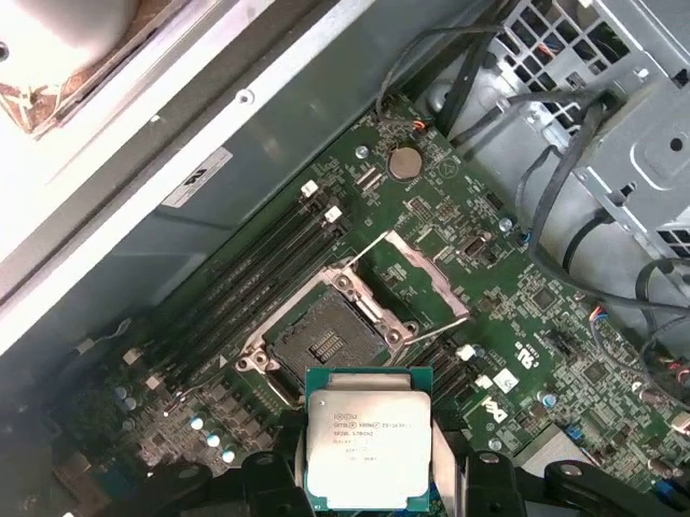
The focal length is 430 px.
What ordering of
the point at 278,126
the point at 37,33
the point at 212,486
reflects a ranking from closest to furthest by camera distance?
the point at 212,486
the point at 278,126
the point at 37,33

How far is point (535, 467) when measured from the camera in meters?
0.27

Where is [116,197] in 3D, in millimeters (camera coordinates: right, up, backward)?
(-65, 19, -121)

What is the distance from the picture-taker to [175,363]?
0.891ft

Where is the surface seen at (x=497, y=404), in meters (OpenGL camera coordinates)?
(0.099, -0.091, -0.275)

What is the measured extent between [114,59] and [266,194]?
148 millimetres

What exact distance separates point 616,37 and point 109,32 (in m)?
0.30

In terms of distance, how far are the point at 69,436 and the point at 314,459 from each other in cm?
20.5

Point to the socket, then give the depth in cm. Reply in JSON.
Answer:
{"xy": [325, 345], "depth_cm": 27.1}

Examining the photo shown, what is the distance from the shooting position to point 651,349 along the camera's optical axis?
27.2 centimetres

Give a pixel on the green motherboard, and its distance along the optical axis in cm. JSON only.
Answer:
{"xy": [507, 296], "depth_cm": 27.3}

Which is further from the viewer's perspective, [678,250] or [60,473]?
[678,250]

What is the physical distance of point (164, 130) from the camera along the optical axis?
0.390 feet

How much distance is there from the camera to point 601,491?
93mm

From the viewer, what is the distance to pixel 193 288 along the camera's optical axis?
0.893ft

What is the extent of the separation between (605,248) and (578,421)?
11.7 cm

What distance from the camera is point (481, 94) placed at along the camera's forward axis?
286 mm

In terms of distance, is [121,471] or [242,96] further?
[121,471]

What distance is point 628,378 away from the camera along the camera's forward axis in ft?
0.90
